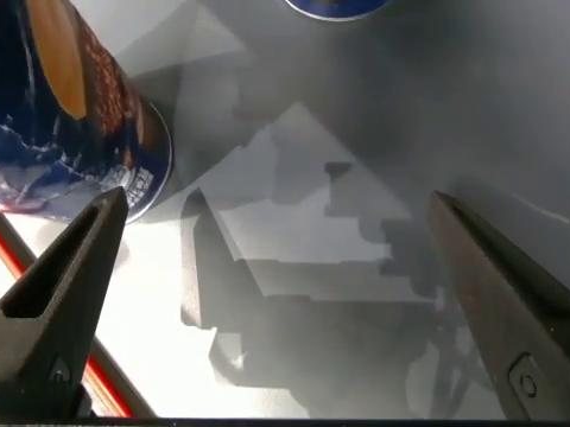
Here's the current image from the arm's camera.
<question>Camera distance of the spot at pixel column 348, row 341 in cm?</question>
<answer>about 17.5 centimetres</answer>
<question>Please determine whether the spot at pixel column 164, row 154 is closer to the camera than the spot at pixel column 569, row 24. Reply YES or NO.</question>
<answer>YES</answer>
<question>depth of the spot at pixel column 311, row 81
Give it in cm.</question>
<answer>about 19.8 centimetres</answer>
